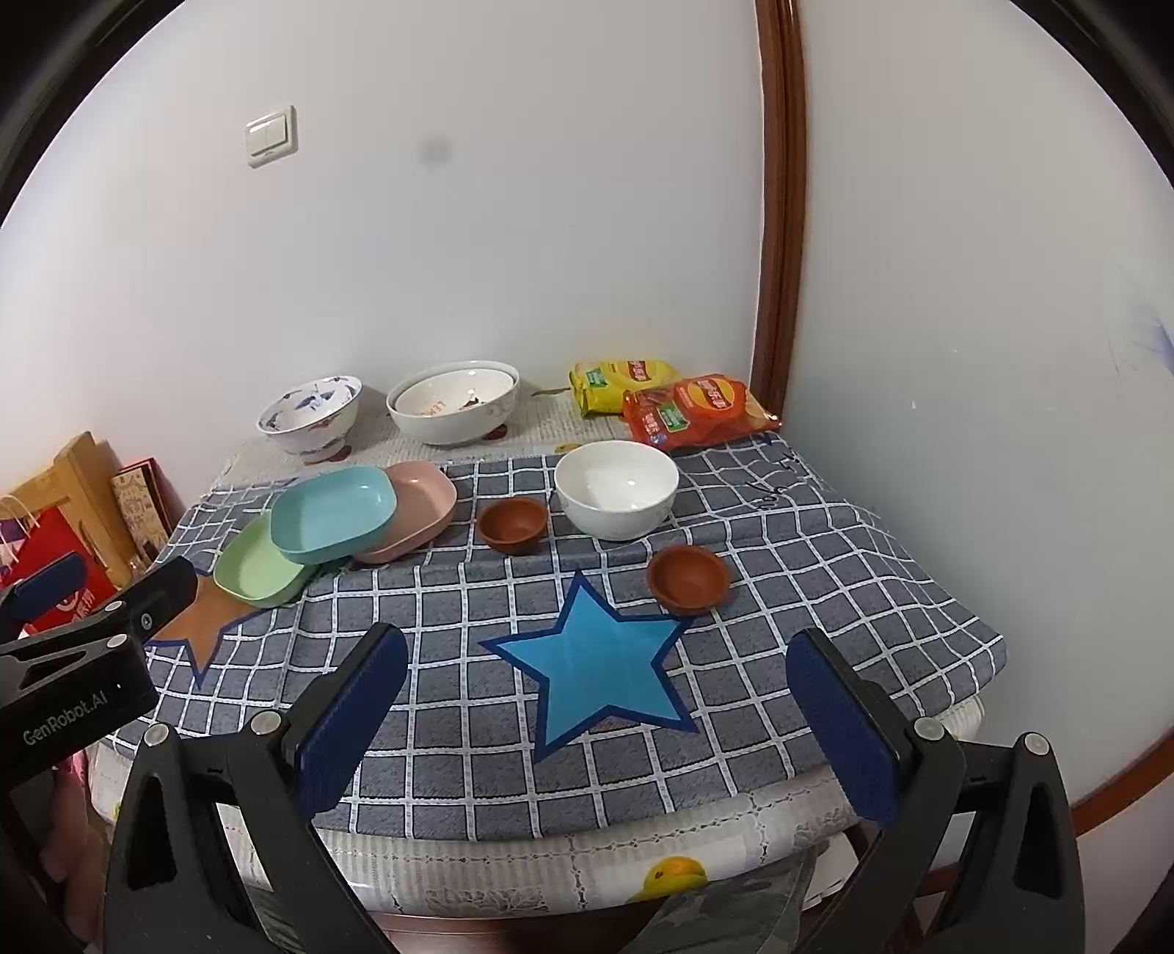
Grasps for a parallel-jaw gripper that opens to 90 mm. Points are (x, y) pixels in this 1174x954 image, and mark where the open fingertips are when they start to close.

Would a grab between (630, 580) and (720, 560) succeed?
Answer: Yes

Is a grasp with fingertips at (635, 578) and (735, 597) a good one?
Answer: Yes

